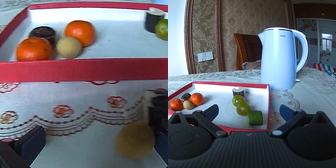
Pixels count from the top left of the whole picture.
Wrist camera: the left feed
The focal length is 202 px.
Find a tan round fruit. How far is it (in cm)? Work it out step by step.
Pixel: (69, 47)
Endpoints: (57, 52), (80, 42)
Apparent span = sqrt((80 - 57)^2 + (52 - 42)^2) = 25 px
Physical span ≈ 3.1 cm
Depth = focal length * physical span / apparent span = 202 * 3.1 / 25 = 25.0 cm
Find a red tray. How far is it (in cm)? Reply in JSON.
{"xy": [114, 70], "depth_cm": 20.9}
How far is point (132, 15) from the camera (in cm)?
36.0
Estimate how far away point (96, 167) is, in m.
0.141
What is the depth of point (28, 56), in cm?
21.4
